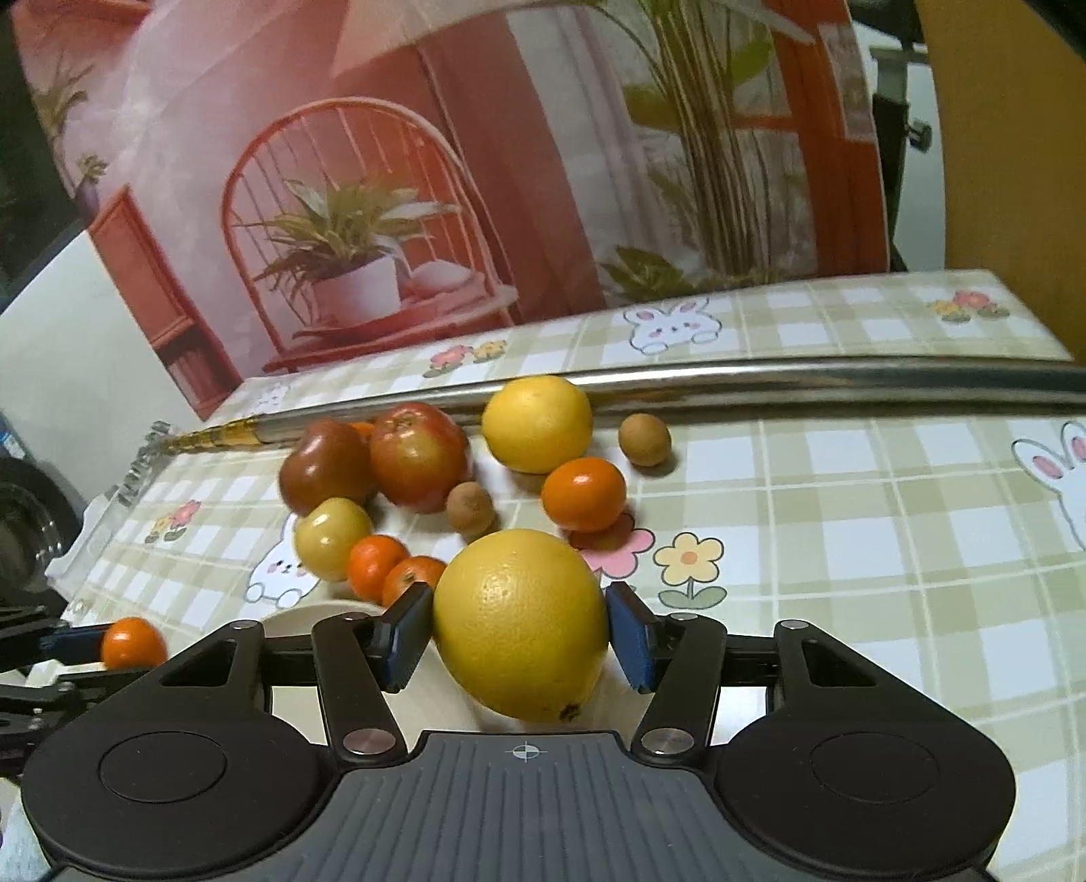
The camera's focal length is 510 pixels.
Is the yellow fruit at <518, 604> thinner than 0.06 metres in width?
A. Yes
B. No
A
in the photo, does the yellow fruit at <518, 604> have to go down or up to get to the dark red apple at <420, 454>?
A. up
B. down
A
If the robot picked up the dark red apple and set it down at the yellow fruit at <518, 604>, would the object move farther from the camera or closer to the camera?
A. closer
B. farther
A
